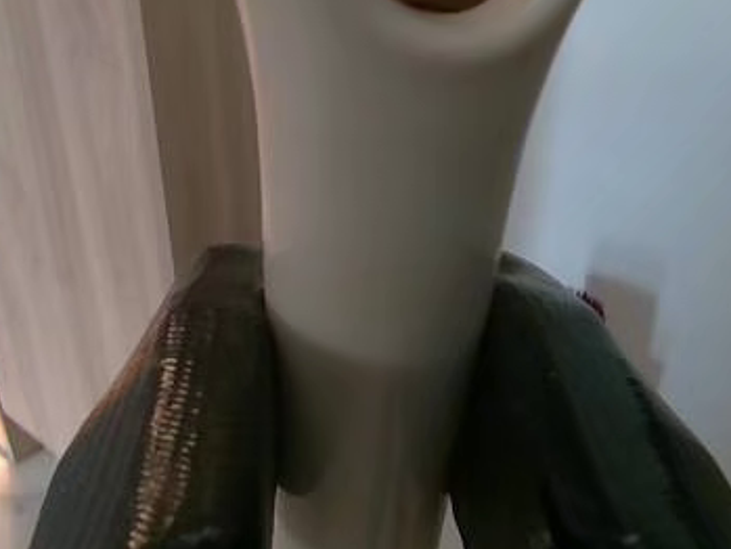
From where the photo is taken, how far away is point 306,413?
8.1cm

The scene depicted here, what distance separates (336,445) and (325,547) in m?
0.02

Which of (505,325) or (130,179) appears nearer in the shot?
(505,325)

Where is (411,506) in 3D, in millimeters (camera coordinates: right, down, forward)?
(5, 24, 92)

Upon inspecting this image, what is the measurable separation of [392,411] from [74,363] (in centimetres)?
81.8

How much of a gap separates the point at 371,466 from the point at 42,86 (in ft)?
2.04

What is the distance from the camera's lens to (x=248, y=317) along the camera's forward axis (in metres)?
0.08

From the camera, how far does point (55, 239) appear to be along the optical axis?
2.433ft

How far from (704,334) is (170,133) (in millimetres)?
600

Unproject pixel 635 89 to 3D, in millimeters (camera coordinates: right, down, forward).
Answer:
(255, -176, 818)

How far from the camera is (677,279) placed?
2.918ft

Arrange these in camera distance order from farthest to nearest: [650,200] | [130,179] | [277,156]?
[650,200] > [130,179] > [277,156]

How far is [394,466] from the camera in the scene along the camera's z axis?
8.6cm

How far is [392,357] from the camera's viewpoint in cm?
7.5

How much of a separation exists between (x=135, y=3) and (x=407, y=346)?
0.49 m

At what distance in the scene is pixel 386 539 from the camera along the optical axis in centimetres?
9.5

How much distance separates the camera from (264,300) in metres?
0.08

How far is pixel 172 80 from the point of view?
1.824 feet

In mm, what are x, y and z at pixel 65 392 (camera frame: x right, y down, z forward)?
(-315, 125, 885)

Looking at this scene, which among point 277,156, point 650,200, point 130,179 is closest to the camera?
point 277,156

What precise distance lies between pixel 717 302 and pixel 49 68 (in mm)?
666

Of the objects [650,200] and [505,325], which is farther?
[650,200]
